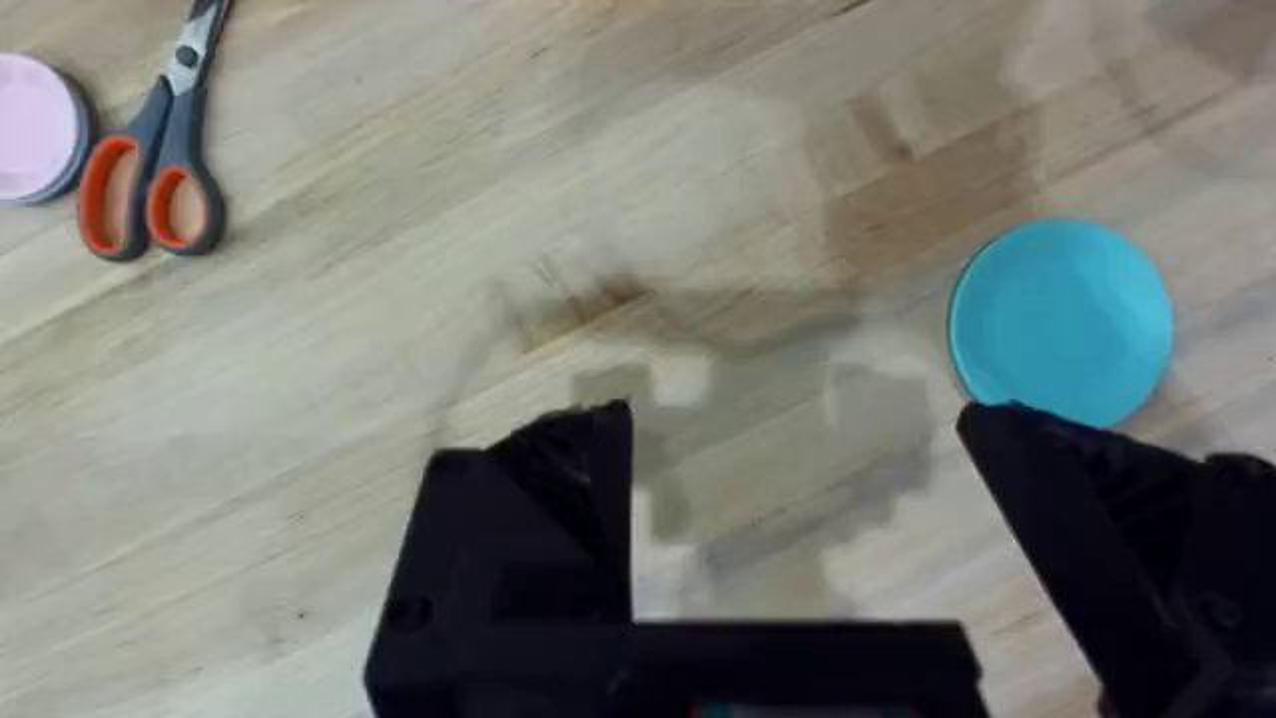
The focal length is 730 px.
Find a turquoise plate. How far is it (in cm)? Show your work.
Position in the image: (1061, 322)
Edges: (952, 294), (1171, 341)
Apparent span = sqrt((1171 - 952)^2 + (341 - 294)^2) = 224 px
Physical span ≈ 11.5 cm
Distance = focal length * physical span / apparent span = 730 * 11.5 / 224 = 37.5 cm
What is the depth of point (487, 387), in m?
0.40
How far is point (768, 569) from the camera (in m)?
0.40
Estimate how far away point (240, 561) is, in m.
0.41
